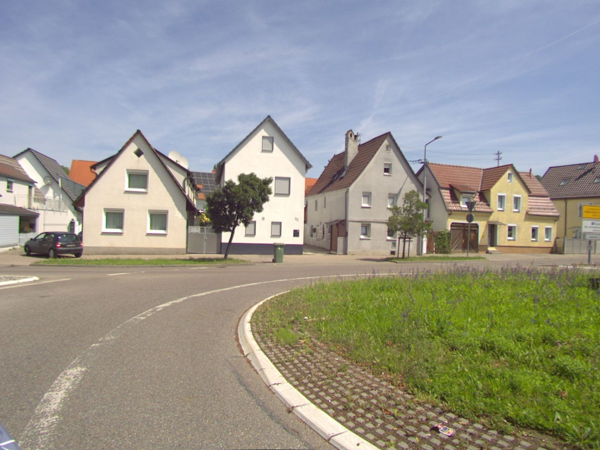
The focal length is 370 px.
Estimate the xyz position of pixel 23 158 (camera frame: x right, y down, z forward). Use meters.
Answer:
(-24.34, -5.69, 31.25)

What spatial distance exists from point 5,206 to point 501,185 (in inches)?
1530

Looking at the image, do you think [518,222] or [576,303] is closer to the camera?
[576,303]

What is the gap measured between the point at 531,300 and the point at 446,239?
25600 millimetres

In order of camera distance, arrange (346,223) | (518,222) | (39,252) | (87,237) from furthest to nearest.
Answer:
(518,222) > (346,223) > (87,237) > (39,252)

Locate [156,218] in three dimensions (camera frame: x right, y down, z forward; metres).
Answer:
(-9.19, -0.40, 23.37)

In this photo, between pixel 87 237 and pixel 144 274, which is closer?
pixel 144 274

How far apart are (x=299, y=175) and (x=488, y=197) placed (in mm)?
17705

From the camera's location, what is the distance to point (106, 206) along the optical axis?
73.0 ft

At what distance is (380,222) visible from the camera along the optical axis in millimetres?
27511

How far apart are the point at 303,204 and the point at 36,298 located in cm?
1861

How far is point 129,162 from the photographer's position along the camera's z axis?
22.6m

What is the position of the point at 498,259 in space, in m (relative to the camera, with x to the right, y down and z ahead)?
(14.27, 2.40, 28.10)

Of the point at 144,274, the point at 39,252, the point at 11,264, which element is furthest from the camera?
the point at 39,252

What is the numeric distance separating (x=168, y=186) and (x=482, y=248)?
1012 inches

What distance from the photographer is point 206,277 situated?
1345cm

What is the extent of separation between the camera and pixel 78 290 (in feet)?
31.9

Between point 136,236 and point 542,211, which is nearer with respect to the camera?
point 136,236

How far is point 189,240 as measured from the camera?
941 inches

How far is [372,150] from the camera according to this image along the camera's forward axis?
2820 centimetres

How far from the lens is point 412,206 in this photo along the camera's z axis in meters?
23.0

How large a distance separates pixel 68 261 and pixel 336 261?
1468cm

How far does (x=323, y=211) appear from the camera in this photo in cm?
3172
